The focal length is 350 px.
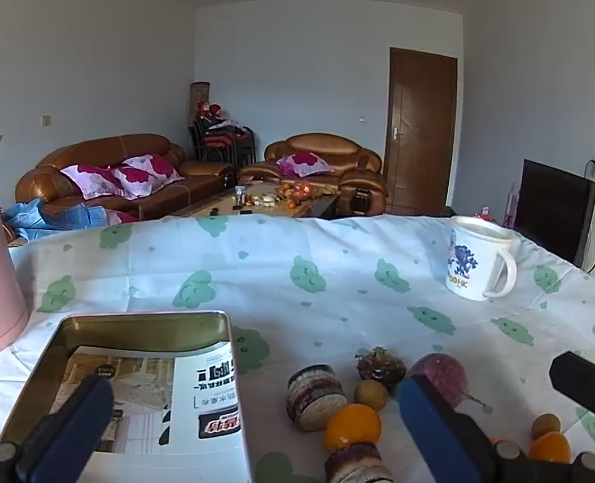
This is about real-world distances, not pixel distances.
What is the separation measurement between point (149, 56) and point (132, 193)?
2.090 metres

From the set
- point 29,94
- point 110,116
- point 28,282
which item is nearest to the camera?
point 28,282

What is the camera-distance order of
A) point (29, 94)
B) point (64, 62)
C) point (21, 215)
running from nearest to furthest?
point (21, 215) < point (29, 94) < point (64, 62)

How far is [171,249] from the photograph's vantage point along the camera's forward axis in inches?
16.61

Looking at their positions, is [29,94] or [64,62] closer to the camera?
[29,94]

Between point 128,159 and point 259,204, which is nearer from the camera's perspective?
point 259,204

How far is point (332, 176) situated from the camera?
11.600 ft

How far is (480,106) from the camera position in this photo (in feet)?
10.443

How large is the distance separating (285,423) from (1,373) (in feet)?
0.870

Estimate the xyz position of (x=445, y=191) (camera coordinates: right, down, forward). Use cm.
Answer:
(193.6, -68.7, 420.5)

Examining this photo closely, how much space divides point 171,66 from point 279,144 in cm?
172.5

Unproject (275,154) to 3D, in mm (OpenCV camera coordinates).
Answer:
(-242, -1038, 4025)

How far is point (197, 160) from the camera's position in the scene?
410.2 cm

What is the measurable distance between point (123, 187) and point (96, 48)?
1.600 m

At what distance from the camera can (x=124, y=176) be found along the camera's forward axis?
244.8 cm

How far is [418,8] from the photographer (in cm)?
351.7

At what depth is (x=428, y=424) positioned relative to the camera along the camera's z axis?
3.32 inches

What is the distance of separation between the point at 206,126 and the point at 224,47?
1.253m

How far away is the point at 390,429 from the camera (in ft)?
0.735

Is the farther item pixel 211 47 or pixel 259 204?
pixel 211 47

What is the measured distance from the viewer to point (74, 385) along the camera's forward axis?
0.736 feet

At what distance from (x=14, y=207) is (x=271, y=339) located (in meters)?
1.487

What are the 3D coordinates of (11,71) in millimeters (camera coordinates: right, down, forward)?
(-2084, -1405, 1710)
